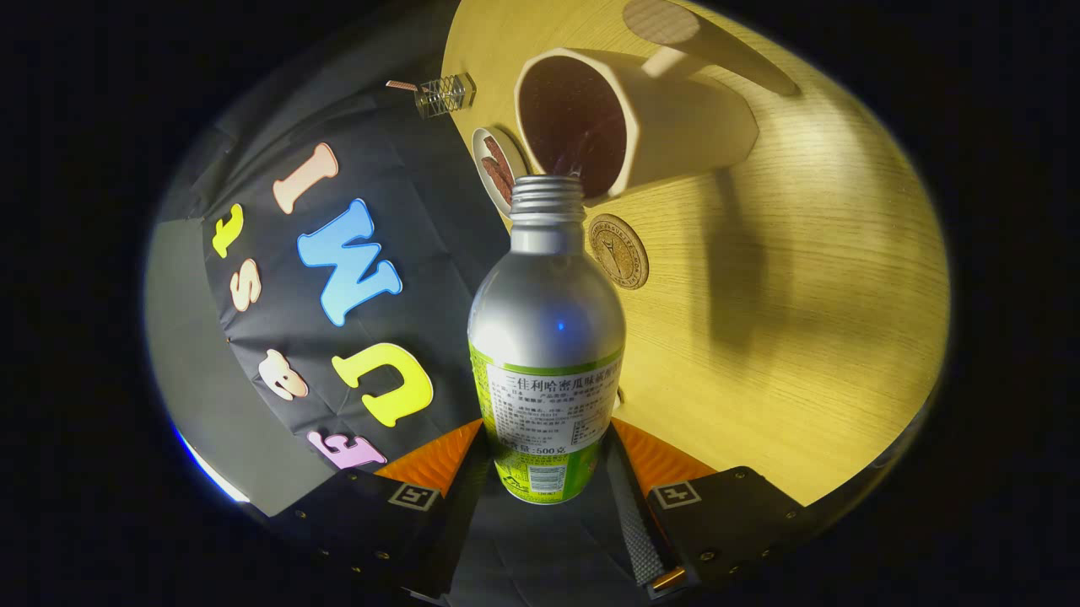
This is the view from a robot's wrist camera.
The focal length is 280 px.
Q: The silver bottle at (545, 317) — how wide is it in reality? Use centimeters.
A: 5.7 centimeters
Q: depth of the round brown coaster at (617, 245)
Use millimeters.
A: 332 millimeters
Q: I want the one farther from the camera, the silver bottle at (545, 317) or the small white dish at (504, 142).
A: the small white dish
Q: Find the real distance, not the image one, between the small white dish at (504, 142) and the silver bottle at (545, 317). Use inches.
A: 16.4 inches
